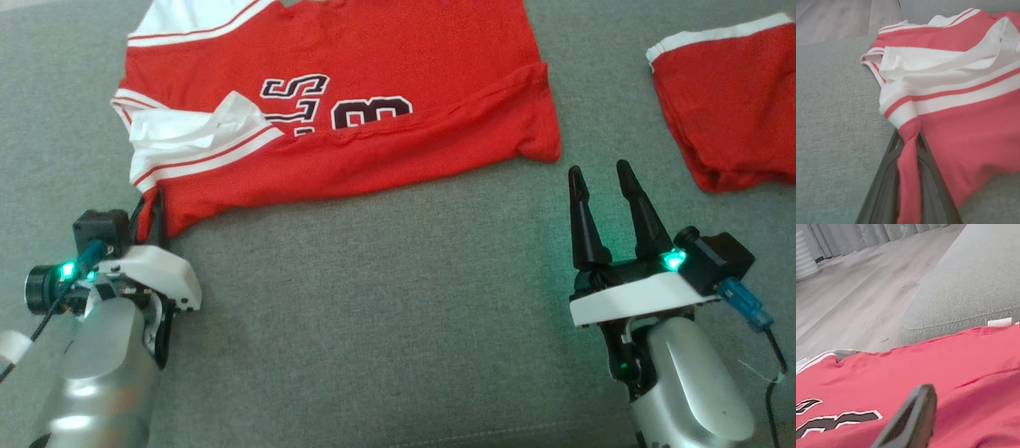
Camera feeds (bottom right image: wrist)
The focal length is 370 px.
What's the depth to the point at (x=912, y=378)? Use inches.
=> Around 13.1 in.
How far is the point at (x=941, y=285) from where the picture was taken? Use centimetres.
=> That's 65.1 cm.
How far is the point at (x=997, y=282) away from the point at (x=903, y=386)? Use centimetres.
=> About 31.2 cm.
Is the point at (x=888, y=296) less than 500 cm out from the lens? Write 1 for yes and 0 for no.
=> 1
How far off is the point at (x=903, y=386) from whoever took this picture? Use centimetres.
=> 32.0 cm.
